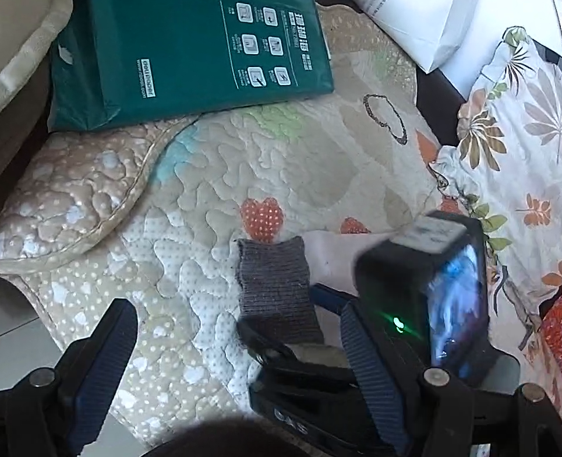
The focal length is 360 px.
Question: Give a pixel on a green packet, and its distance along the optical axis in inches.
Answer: x=186, y=35, 10 in

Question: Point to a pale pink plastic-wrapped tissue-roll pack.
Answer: not in the image

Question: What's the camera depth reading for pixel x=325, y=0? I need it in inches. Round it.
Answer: 19

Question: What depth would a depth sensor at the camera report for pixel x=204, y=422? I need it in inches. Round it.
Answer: 9

